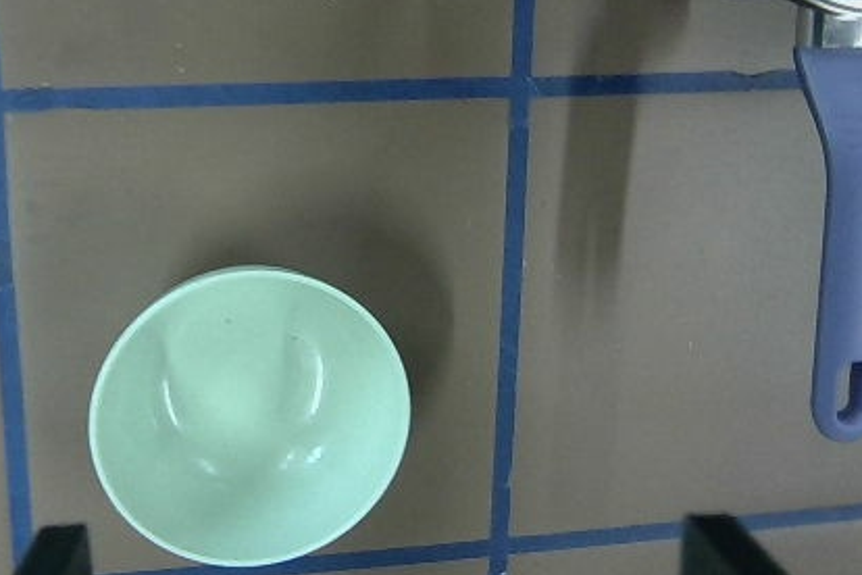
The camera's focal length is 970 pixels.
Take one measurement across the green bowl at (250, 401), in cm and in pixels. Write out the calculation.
Real size ≈ 13.3 cm
Edge pixels: (137, 529), (360, 307)
Apparent size = √((360 − 137)² + (529 − 307)²) = 315 px
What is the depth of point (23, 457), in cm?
45.5
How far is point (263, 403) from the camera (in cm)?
45.9
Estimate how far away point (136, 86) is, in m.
0.424
